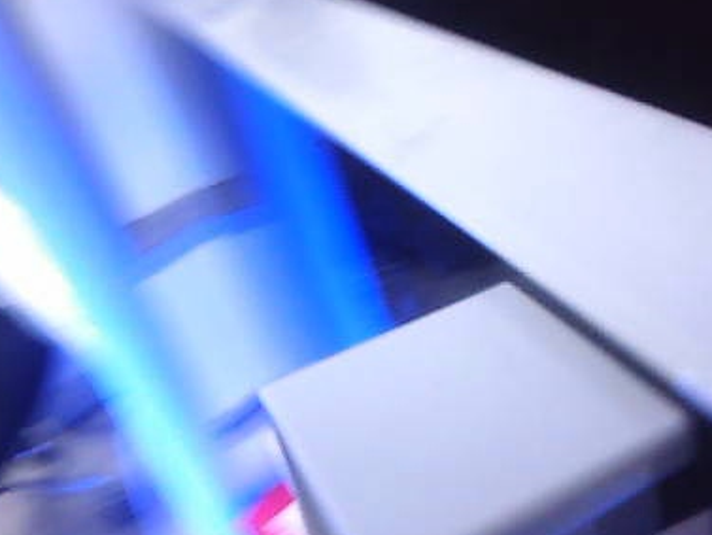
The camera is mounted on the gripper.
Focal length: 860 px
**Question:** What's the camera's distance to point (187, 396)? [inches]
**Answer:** 25

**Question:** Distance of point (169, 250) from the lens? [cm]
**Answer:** 59

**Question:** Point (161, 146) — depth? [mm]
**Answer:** 568

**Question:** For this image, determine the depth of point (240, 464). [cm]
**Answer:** 68

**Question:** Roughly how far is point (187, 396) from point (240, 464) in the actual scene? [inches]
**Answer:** 3

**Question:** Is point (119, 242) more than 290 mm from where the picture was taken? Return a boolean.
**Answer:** True

